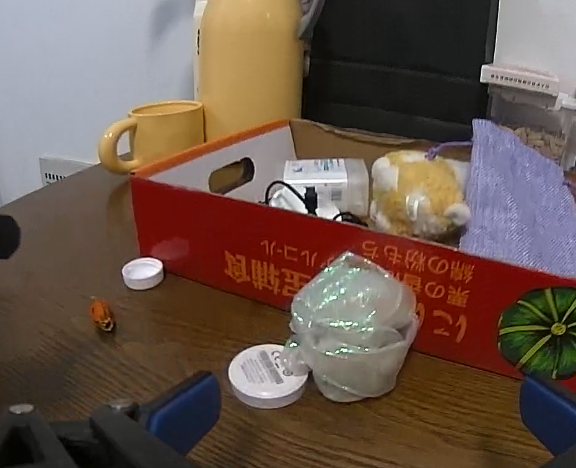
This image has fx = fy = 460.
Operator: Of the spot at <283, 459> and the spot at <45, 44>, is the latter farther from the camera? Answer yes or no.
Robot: Yes
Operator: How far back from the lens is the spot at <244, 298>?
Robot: Maybe 299mm.
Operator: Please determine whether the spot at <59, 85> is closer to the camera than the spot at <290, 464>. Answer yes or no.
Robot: No
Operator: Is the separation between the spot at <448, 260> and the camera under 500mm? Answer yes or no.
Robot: Yes
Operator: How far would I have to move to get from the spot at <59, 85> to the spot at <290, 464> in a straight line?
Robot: My estimate is 1252mm.
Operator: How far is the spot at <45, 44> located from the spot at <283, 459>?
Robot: About 1320mm.
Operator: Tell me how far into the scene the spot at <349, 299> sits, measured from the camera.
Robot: 206mm or so.
